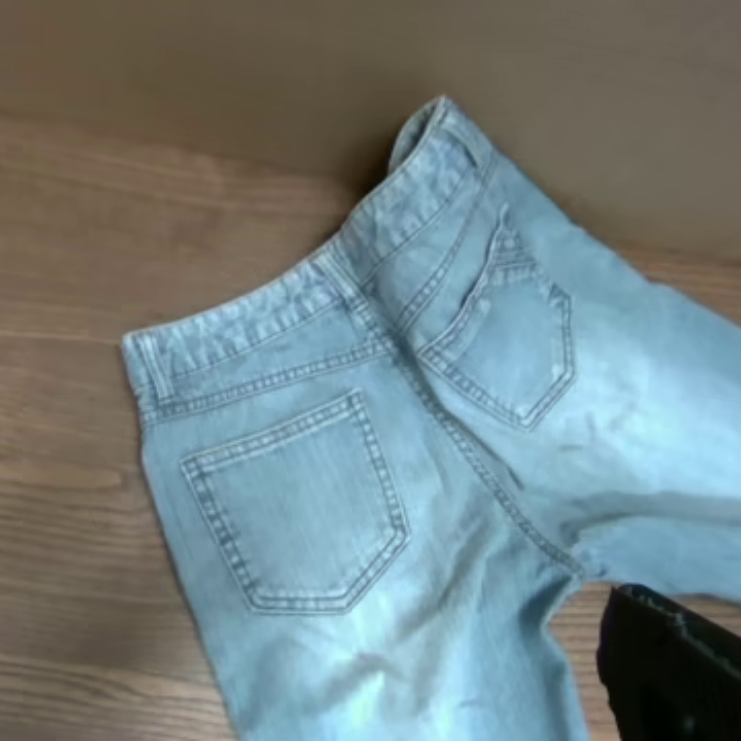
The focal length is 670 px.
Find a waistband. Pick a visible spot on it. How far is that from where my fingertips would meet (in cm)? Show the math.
Where the fingertips would meet: at (282, 609), depth ≈ 9.5 cm
Waistband: at (443, 151), depth ≈ 40.2 cm
Ahead = object depth - fingertip depth = 40.2 - 9.5 = 30.7 cm
Right of the fingertips ≈ 9.4 cm
Down from the fingertips ≈ -16.7 cm
Total distance = √(ahead² + right² + down²) = √(30.7² + 9.4² + (-16.7)²) = 36.2 cm
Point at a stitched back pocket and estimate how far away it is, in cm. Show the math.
Pixel: (293, 486)
Edges: (270, 428), (343, 610)
Size in the image = √((343 - 270)² + (610 - 428)²) = 196 px
Real size ≈ 13.3 cm
Distance from the camera = focal length × real size / size in the image = 670 × 13.3 / 196 = 45.5 cm
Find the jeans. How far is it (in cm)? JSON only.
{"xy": [466, 429], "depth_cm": 48.3}
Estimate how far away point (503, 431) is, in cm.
48.9
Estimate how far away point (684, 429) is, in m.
0.518
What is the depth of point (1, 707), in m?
0.408
